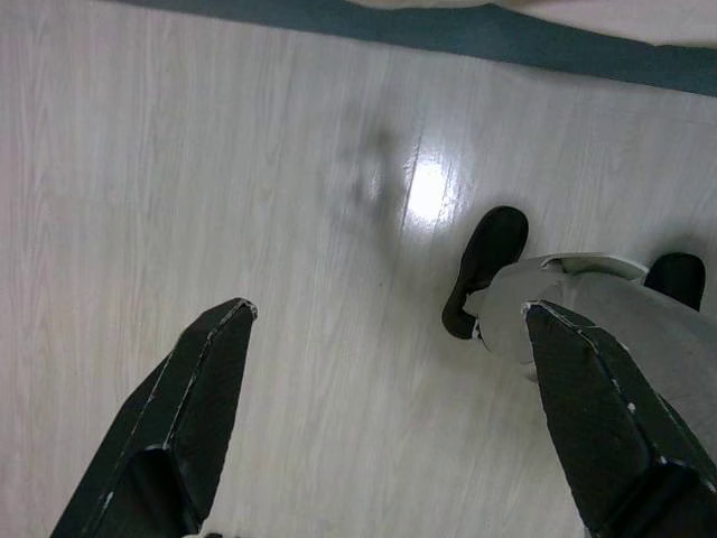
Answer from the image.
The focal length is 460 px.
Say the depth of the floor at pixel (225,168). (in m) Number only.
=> 0.653
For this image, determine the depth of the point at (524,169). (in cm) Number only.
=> 61.0
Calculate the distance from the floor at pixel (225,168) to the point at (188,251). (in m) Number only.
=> 0.139
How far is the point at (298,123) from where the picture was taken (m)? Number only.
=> 0.629
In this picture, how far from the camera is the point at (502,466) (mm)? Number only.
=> 710
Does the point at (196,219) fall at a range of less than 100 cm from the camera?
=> Yes
